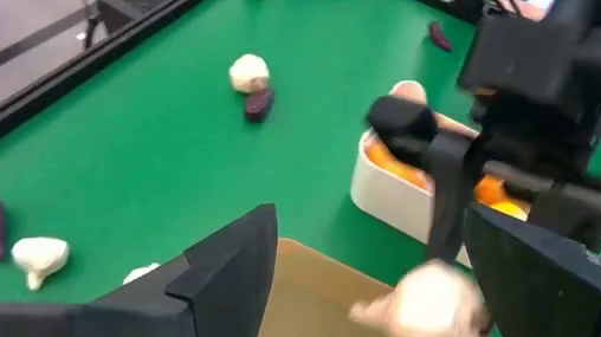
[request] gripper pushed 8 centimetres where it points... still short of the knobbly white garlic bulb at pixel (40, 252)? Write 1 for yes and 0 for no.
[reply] 1
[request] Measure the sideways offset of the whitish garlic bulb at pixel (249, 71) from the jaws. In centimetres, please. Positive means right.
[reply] -11
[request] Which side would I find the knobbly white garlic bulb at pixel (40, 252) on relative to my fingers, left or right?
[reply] left
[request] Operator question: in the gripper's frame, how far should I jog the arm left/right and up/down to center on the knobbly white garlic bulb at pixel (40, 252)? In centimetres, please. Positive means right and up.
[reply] -24, -11
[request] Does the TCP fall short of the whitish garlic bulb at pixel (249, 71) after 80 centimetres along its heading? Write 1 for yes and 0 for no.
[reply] 0
